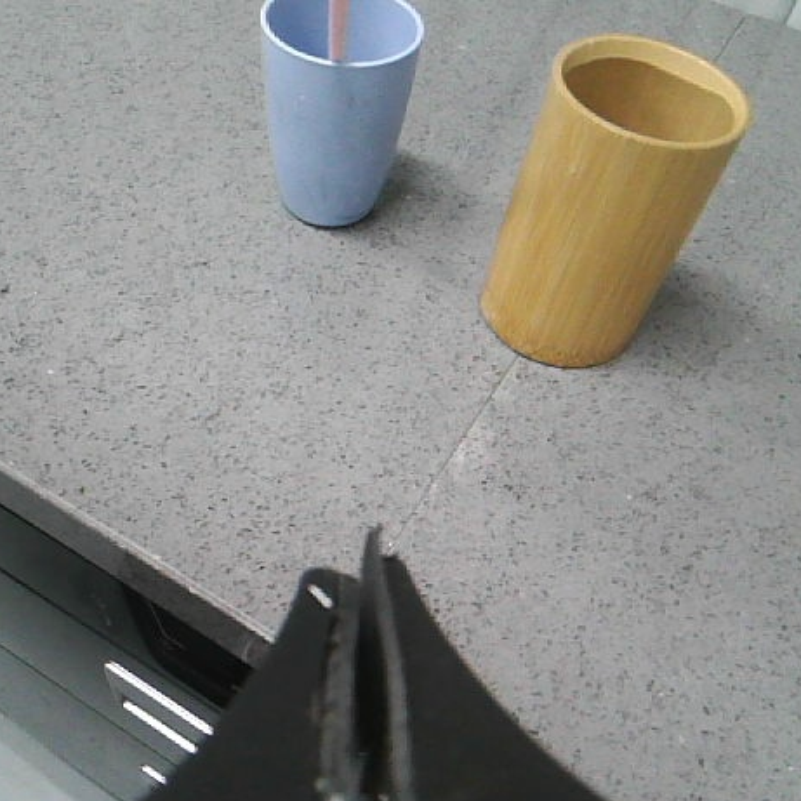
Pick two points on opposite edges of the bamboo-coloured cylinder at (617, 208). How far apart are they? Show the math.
Physical span ~ 7.7 cm
Endpoints: (524, 162), (684, 242)
Span in the image = sqrt((684 - 524)**2 + (242 - 162)**2) = 179 px
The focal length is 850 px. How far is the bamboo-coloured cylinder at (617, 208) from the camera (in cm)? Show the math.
Distance = focal length * physical span / span in the image = 850 * 7.7 / 179 = 36.6 cm
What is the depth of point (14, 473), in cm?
36.2
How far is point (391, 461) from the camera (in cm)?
38.2
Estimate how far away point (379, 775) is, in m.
0.091
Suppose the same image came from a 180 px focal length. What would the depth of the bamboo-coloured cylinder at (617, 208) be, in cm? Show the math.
Distance = focal length * physical span / span in the image = 180 * 7.7 / 179 = 7.7 cm
